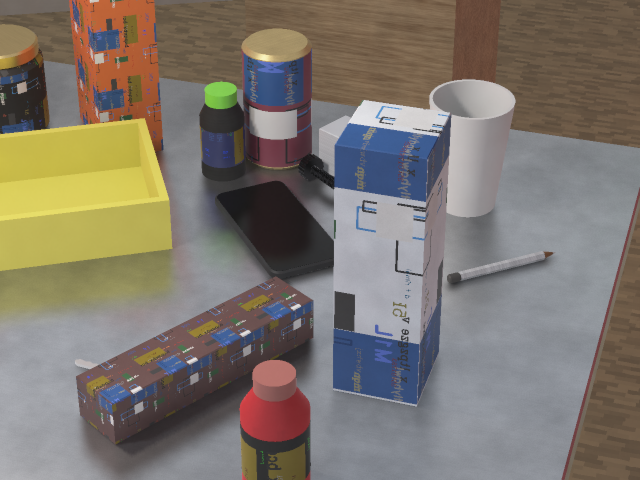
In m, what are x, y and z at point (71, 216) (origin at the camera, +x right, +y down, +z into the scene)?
(-0.214, -0.020, 1.333)

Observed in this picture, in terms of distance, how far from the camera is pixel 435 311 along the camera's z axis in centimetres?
119.9

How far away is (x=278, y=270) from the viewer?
1332mm

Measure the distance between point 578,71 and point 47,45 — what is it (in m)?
1.31

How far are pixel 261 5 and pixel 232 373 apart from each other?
58.98 inches

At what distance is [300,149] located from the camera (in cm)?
148.4

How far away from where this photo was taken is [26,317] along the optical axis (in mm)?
1288

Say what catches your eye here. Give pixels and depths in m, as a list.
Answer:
- can [277, 98]: 1.444 m
- bottle [222, 133]: 1.444 m

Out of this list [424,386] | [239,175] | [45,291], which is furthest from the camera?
[239,175]

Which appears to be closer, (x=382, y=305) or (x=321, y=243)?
(x=382, y=305)

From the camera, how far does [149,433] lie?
1.16m

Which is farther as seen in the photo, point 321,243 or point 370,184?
point 321,243

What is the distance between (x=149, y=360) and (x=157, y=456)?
0.251 ft

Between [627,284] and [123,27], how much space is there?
1747 millimetres

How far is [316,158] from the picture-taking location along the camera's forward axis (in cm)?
146.4

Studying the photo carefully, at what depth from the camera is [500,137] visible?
1375 millimetres

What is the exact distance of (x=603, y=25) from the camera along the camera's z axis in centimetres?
395.3

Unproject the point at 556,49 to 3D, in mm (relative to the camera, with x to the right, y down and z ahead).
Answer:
(587, -473, 3837)
